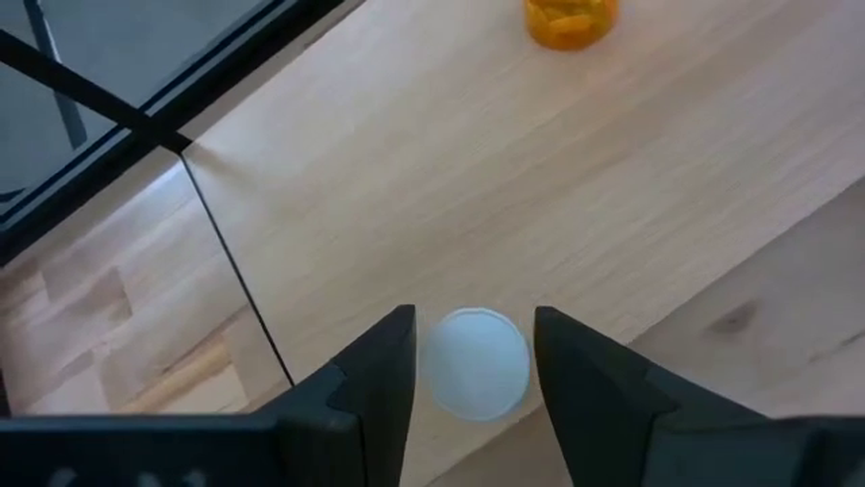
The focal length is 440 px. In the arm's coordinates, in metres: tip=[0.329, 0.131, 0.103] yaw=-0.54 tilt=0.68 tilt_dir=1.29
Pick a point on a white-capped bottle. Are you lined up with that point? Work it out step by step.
White-capped bottle: pixel (475, 361)
Going straight down, the gripper lands at: (477, 324)
Error right in the image ≈ 0.000 m
Error up in the image ≈ -0.009 m
Image right, in the arm's axes = (cos(yaw), sin(yaw)) = (cos(-0.54), sin(-0.54)) = (0.858, -0.514)
Image up, in the arm's axes = (-sin(yaw), cos(yaw)) = (0.514, 0.858)
Move = error right × image right + error up × image up = 0.000 × (0.858, -0.514) + (-0.009) × (0.514, 0.858) = (-0.005, -0.008) m
New position = tip + move = (0.329, 0.131) + (-0.005, -0.008) = (0.324, 0.123) m
Length of the move = √((-0.005)² + (-0.008)²) = 0.009 m
Lined up (within 0.02 m)? 0.009 < 0.02, so yes
